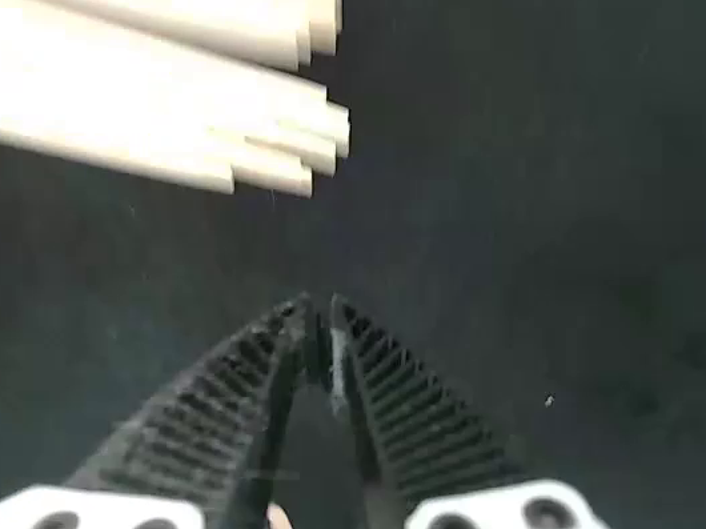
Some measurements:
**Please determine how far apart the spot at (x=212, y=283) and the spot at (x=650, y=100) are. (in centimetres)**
About 21.6 cm.

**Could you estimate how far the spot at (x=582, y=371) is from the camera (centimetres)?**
About 28.1 cm from the camera.

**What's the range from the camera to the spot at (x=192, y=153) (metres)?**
The camera is 0.248 m from the spot at (x=192, y=153).

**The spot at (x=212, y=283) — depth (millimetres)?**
I'd say 254 mm.

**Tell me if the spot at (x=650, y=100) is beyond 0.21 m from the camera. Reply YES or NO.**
YES.

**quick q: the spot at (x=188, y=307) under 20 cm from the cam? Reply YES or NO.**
NO.

